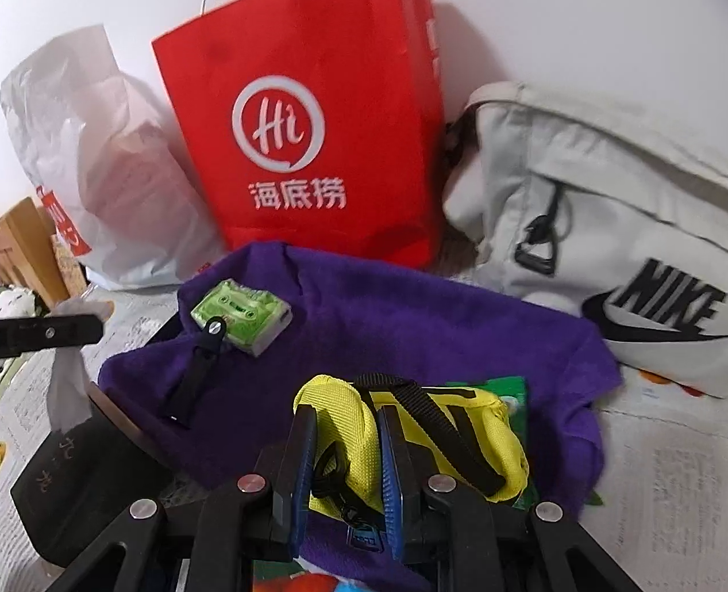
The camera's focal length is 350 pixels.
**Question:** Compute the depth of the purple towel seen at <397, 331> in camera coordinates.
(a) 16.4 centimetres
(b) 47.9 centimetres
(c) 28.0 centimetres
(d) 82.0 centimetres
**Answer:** (c)

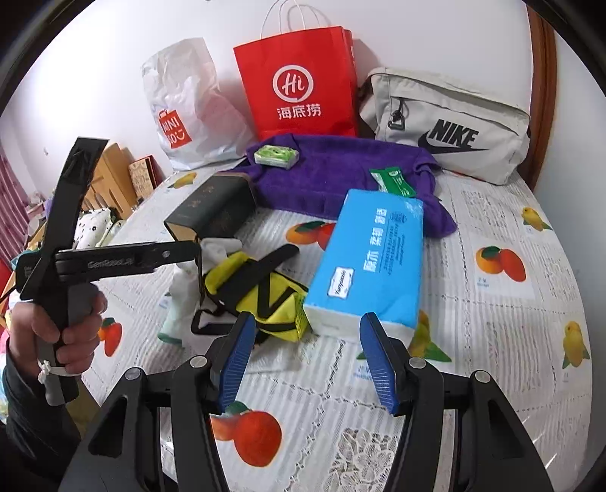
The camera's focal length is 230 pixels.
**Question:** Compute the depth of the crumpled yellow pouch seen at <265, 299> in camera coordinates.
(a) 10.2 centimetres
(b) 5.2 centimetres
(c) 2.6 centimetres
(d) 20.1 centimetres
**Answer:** (d)

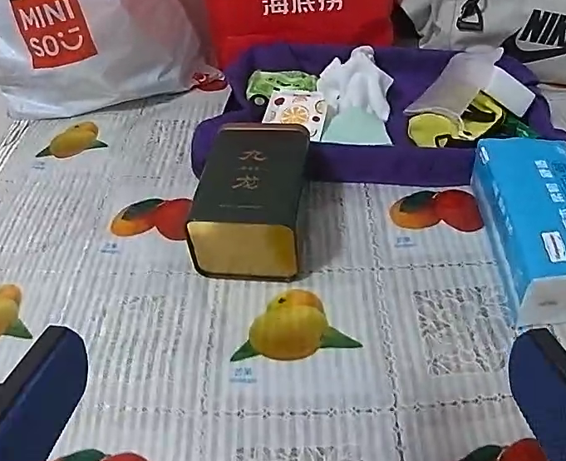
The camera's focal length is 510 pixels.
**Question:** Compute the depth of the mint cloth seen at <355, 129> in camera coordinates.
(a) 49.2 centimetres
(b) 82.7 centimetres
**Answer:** (a)

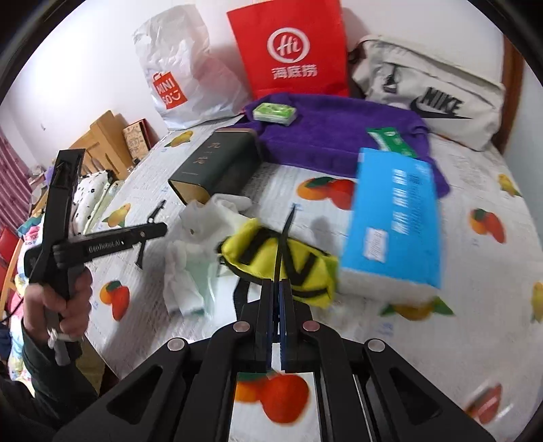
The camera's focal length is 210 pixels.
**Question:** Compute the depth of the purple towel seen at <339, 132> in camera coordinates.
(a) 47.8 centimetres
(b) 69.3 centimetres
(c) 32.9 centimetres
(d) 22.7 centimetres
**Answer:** (c)

